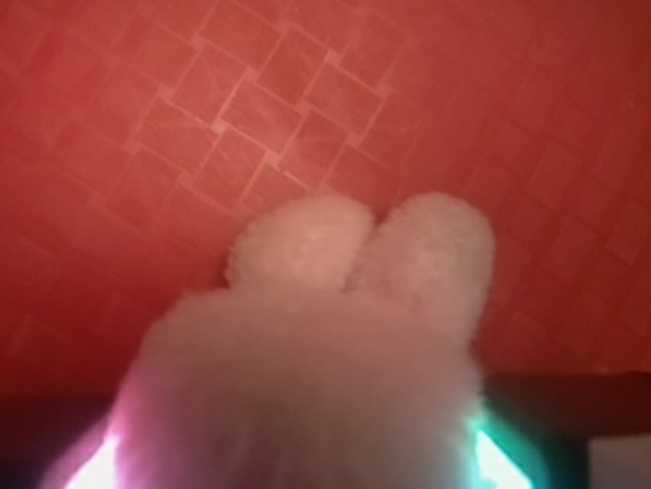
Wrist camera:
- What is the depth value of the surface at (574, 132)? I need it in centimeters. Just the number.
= 8.7
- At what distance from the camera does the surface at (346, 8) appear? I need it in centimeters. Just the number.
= 7.7
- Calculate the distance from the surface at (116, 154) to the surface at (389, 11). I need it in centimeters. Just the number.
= 4.7
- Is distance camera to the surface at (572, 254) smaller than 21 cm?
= yep
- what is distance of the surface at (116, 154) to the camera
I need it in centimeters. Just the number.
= 6.9
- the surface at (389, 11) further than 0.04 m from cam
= yep
